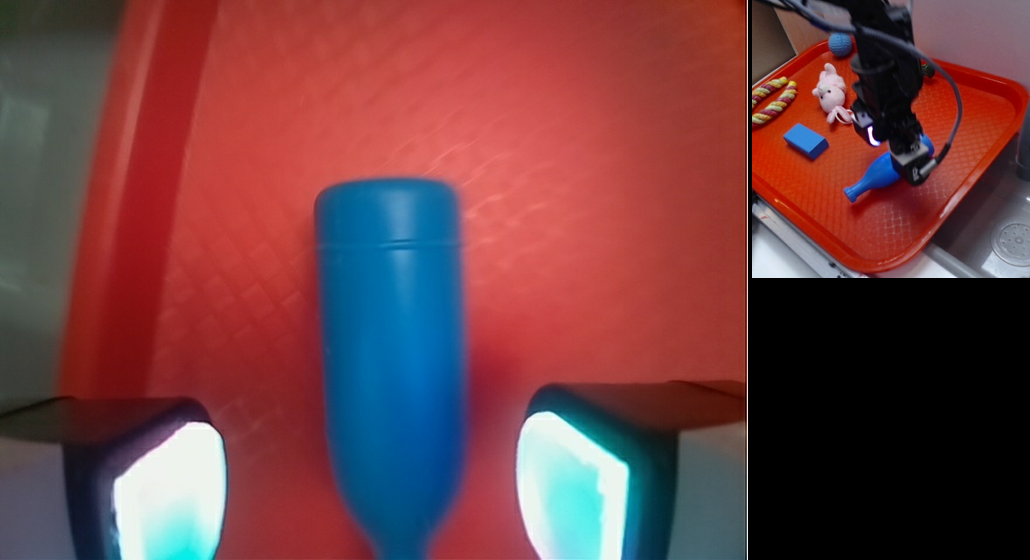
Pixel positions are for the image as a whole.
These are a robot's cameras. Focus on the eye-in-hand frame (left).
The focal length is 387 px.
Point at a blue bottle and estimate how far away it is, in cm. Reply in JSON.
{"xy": [391, 351], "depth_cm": 8.7}
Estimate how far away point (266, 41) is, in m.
0.11
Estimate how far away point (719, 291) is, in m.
0.11
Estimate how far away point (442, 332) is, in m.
0.09
